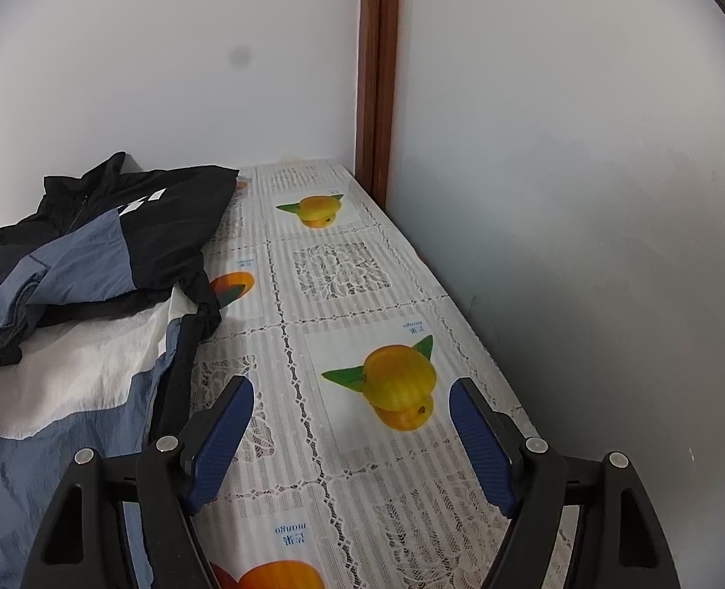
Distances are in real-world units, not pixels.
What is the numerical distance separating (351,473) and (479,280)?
25.6cm

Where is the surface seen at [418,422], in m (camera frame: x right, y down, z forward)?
(0.032, 0.073, 0.166)

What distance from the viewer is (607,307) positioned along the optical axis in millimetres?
176

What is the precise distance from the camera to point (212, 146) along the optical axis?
42.0cm

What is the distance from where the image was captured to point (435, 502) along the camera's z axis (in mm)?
130

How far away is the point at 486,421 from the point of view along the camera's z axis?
3.18 inches

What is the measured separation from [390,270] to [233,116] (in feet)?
1.197

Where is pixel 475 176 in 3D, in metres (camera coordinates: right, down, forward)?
(0.121, -0.125, 0.302)

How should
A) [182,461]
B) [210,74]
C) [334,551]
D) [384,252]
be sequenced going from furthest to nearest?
[210,74]
[384,252]
[334,551]
[182,461]

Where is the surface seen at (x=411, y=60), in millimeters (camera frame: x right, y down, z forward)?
(73, -332, 352)

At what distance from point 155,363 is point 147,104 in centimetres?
42.6

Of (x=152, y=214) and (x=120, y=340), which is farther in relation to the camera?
(x=152, y=214)

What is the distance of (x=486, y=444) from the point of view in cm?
7.7

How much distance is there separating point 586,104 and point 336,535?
304 mm

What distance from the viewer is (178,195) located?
1.091 feet

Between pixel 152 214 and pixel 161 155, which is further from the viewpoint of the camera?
pixel 161 155

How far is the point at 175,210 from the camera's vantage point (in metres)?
0.310

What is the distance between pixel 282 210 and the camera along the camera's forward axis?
13.31 inches

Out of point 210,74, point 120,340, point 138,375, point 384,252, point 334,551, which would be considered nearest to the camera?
point 334,551

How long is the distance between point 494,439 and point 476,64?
0.333 m

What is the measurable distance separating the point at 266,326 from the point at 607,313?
0.246m

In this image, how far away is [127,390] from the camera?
158mm

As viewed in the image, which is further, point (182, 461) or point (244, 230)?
point (244, 230)
